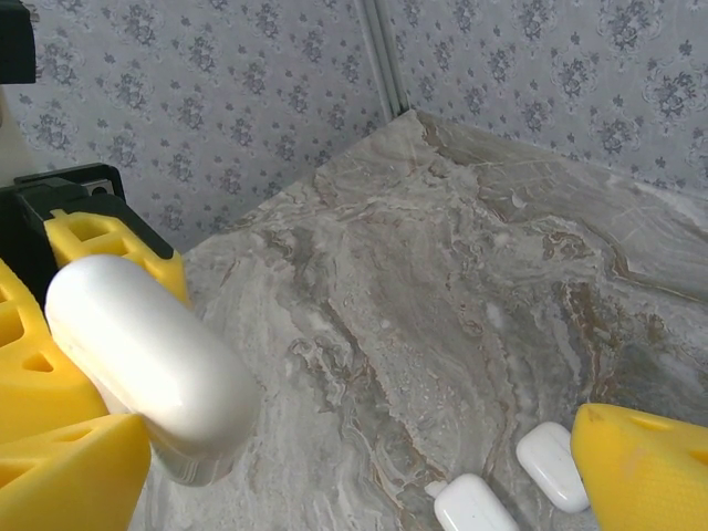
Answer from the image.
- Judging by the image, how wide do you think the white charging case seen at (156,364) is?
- about 2.9cm
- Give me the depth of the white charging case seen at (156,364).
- about 8.8cm
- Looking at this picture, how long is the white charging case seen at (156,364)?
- about 5.8cm
